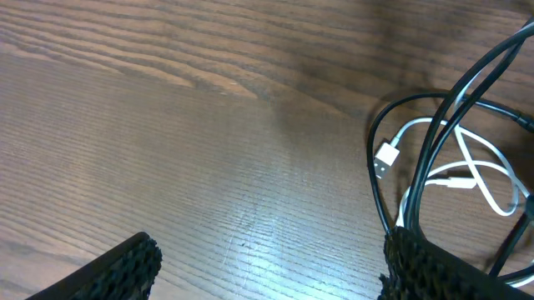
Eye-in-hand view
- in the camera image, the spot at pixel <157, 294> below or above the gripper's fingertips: below
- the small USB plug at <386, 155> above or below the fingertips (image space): above
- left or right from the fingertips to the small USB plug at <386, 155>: right
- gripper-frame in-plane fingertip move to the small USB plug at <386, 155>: right by 9.2 cm / down by 2.4 cm
